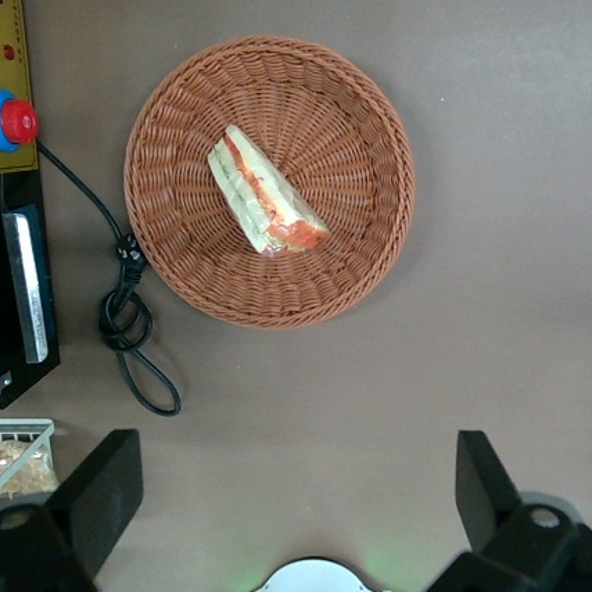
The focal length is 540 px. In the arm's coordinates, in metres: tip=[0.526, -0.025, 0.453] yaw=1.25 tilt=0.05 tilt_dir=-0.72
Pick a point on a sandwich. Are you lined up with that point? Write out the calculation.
Sandwich: pixel (279, 223)
Where the gripper would land: (337, 230)
Error right in the image ≈ -0.048 m
Error up in the image ≈ 0.022 m
Image right, in the arm's axes = (cos(yaw), sin(yaw)) = (cos(1.25), sin(1.25)) = (0.315, 0.949)
Image up, in the arm's axes = (-sin(yaw), cos(yaw)) = (-0.949, 0.315)
Move = error right × image right + error up × image up = -0.048 × (0.315, 0.949) + 0.022 × (-0.949, 0.315) = (-0.036, -0.039) m
Target = tip + move = (0.526, -0.025) + (-0.036, -0.039) = (0.490, -0.064) m
Length of the move = √((-0.036)² + (-0.039)²) = 0.053 m
Lined up (within 0.02 m)? 0.053 ≥ 0.02, so no
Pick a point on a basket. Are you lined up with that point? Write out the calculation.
Basket: pixel (322, 121)
Where the gripper would land: (337, 230)
Error right in the image ≈ -0.015 m
Error up in the image ≈ 0.115 m
Image right, in the arm's axes = (cos(yaw), sin(yaw)) = (cos(1.25), sin(1.25)) = (0.315, 0.949)
Image up, in the arm's axes = (-sin(yaw), cos(yaw)) = (-0.949, 0.315)
Move = error right × image right + error up × image up = -0.015 × (0.315, 0.949) + 0.115 × (-0.949, 0.315) = (-0.114, 0.022) m
Target = tip + move = (0.526, -0.025) + (-0.114, 0.022) = (0.412, -0.003) m
Length of the move = √((-0.114)² + 0.022²) = 0.116 m
Lined up (within 0.02 m)? 0.116 ≥ 0.02, so no
